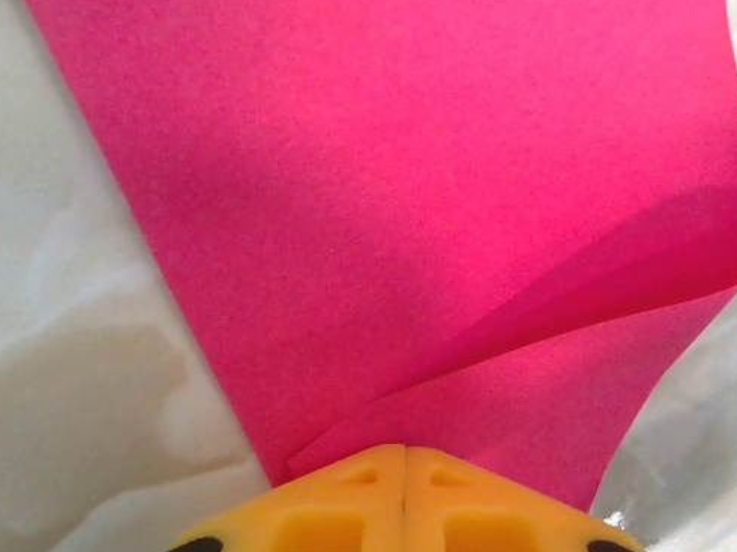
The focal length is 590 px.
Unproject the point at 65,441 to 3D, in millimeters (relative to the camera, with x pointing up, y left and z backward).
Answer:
(-19, 35, -71)

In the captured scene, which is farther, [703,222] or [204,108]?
[703,222]

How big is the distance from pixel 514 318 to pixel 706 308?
5.1 cm

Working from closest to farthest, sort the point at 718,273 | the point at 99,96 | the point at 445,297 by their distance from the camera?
1. the point at 99,96
2. the point at 445,297
3. the point at 718,273

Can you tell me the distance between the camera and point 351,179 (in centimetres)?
7.5

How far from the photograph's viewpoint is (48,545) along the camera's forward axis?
0.07 m

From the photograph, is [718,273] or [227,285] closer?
[227,285]

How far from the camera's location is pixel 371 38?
0.229ft

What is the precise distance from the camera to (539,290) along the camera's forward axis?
95 millimetres

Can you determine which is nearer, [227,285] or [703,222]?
[227,285]

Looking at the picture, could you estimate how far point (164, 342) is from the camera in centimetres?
7.2

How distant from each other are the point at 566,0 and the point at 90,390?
7.9 centimetres

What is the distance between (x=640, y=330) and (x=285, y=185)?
0.08 meters

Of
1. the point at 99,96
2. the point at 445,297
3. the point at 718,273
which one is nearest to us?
the point at 99,96

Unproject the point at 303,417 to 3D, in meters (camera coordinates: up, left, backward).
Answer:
(-0.020, 0.009, -0.083)

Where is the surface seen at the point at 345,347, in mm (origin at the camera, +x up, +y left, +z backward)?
(-10, 3, -83)

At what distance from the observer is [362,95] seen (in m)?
0.07

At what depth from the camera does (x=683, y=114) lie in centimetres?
9.6

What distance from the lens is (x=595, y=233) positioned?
96 millimetres

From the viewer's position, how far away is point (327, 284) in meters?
0.08

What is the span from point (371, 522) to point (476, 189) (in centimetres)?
4.6

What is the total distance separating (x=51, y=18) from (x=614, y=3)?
7.2 centimetres

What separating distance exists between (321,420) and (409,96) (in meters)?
0.05
